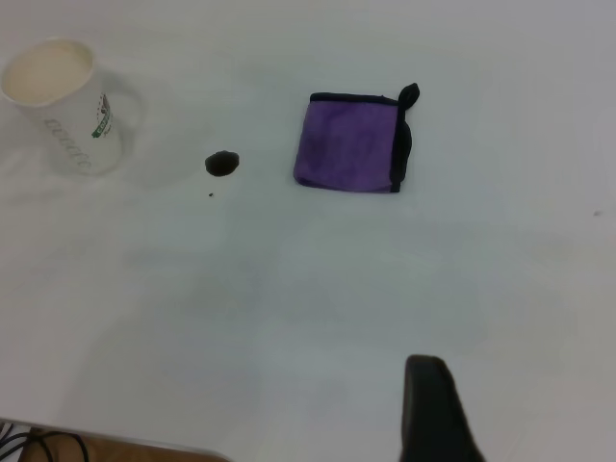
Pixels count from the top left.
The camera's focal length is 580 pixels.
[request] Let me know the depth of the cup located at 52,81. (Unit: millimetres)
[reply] ~559 mm
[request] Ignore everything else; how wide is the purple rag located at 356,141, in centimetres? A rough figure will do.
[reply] ~11 cm
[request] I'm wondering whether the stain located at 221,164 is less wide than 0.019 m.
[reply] no
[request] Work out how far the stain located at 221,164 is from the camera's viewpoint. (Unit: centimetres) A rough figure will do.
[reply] ~61 cm
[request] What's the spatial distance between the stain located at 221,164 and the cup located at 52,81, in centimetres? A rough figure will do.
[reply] ~18 cm
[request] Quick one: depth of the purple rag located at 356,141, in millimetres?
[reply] ~600 mm
